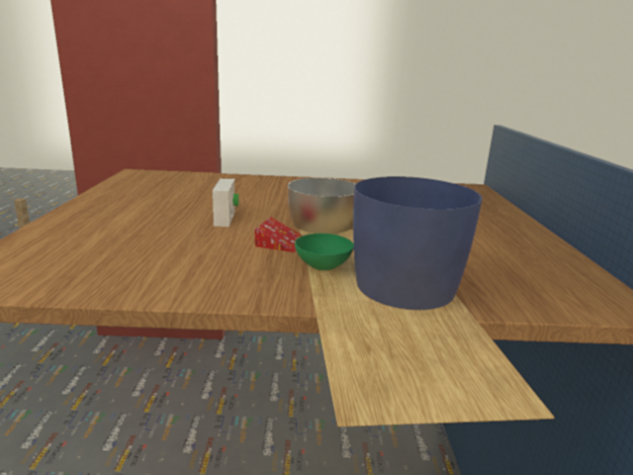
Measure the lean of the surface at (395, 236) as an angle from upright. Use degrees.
3
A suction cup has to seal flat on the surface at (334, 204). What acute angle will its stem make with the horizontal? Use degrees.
2
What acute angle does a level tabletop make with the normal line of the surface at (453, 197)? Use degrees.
2
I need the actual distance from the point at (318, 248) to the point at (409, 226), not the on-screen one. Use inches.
10.1
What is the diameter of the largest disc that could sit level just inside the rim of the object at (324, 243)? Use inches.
3.9
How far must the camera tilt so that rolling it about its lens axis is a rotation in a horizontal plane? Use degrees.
69
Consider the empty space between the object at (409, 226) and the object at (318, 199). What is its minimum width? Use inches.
5.9
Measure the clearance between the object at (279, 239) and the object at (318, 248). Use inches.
1.4
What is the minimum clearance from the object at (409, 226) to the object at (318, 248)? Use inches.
0.5
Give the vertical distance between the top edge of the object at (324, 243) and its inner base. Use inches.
1.5
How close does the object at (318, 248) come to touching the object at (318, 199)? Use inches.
3.7
